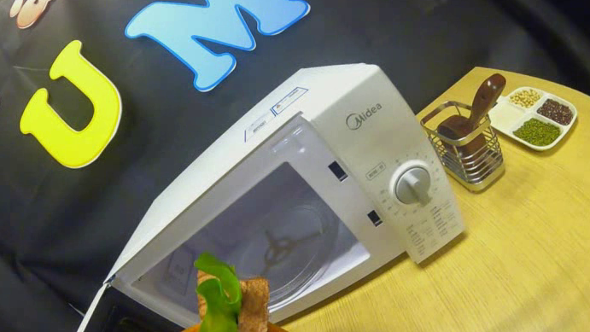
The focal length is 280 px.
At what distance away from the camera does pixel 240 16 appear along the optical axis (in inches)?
20.58

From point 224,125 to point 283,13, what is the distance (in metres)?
0.328

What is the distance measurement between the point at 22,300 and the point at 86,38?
3.278 feet

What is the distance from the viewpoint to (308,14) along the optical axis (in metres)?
0.536

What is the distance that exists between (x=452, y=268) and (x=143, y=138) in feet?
2.122

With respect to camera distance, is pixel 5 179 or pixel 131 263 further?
pixel 5 179

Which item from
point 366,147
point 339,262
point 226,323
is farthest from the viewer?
point 339,262

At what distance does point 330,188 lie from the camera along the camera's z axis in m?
0.253

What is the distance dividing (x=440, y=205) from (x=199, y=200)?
0.795ft

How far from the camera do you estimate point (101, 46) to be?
48.6 centimetres

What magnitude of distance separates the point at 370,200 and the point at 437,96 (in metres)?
0.510

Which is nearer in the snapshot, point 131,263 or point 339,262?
point 131,263

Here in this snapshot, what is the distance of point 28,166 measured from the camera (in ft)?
1.668

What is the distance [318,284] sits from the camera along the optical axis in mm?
315

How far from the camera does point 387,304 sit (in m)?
0.279

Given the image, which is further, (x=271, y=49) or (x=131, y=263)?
(x=271, y=49)

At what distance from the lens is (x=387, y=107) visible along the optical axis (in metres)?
0.216

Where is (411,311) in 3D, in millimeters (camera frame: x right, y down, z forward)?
(143, 173, 250)

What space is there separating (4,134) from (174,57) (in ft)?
1.977

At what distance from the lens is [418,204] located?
253 millimetres

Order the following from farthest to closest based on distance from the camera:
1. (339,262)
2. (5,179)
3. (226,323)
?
(5,179)
(339,262)
(226,323)

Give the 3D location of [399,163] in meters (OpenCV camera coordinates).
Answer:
(0.094, -0.006, 0.234)

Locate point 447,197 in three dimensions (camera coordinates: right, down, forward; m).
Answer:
(0.164, 0.029, 0.258)
